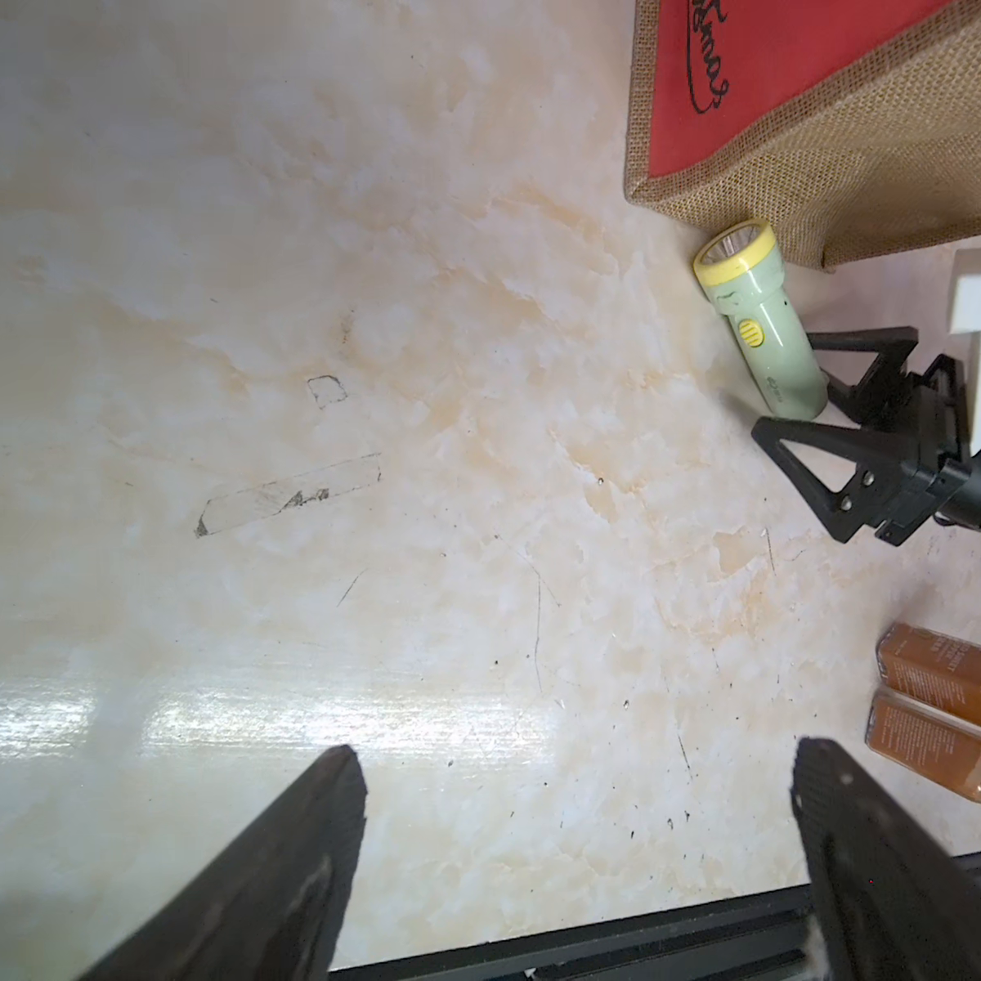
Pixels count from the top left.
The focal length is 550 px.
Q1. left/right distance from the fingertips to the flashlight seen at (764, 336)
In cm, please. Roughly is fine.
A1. right 11 centimetres

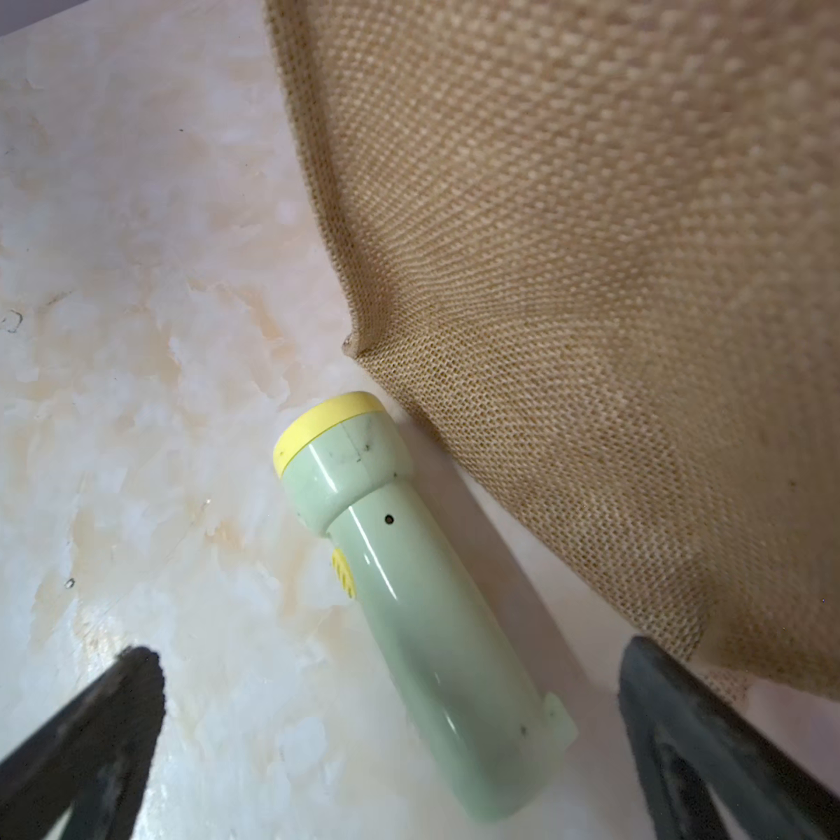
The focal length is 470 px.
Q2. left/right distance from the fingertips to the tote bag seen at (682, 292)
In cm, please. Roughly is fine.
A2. right 5 centimetres

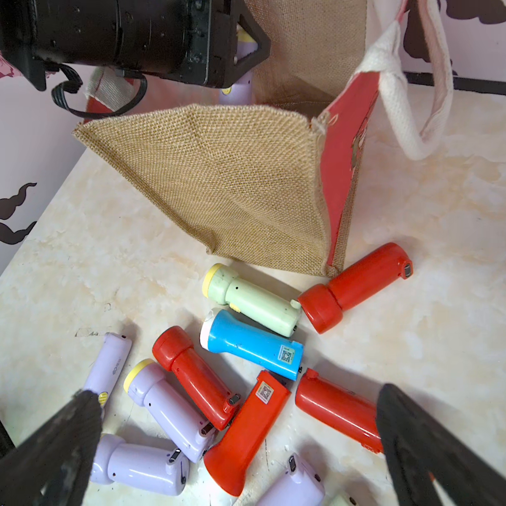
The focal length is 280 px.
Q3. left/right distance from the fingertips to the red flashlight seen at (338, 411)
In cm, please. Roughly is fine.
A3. right 9 centimetres

